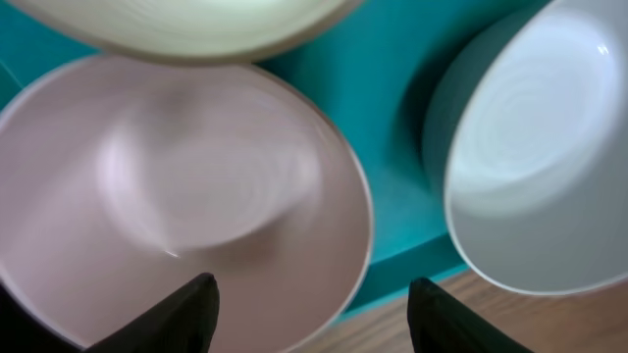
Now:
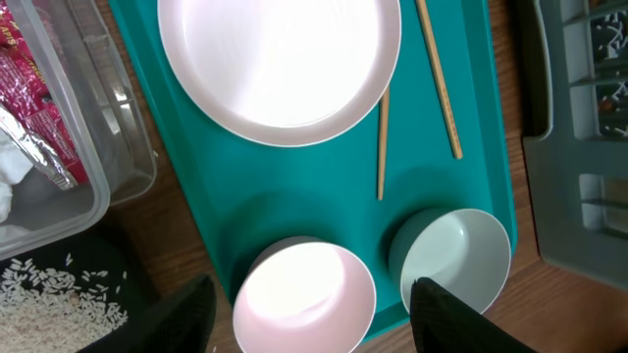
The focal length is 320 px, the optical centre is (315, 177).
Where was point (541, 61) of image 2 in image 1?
out of view
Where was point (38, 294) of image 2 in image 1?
out of view
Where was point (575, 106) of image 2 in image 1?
out of view
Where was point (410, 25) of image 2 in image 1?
out of view
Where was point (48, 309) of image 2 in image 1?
out of view
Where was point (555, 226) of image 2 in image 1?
out of view
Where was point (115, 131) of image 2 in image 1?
out of view
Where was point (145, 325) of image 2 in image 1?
on the gripper
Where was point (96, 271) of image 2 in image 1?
out of view
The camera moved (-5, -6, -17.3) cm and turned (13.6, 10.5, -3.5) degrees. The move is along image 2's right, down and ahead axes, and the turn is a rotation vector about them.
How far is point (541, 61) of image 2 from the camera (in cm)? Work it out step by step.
In image 1: out of view, so can't triangulate
Estimated depth ≈ 29.8 cm
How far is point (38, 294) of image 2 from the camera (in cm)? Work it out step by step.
In image 1: out of view, so can't triangulate
Estimated depth ≈ 24.8 cm
